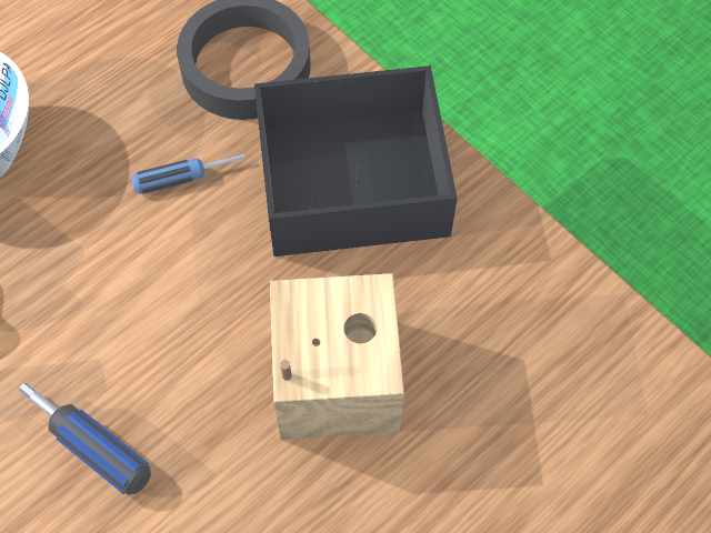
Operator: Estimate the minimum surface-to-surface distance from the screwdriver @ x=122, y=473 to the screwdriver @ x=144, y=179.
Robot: Approx. 0.154m
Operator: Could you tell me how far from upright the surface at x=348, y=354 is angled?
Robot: Approx. 90 deg
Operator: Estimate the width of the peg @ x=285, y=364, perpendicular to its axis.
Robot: Approx. 0.006m
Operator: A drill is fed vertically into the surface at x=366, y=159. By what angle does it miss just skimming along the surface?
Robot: Approx. 90 deg
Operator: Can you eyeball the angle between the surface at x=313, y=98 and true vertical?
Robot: Approx. 0 deg
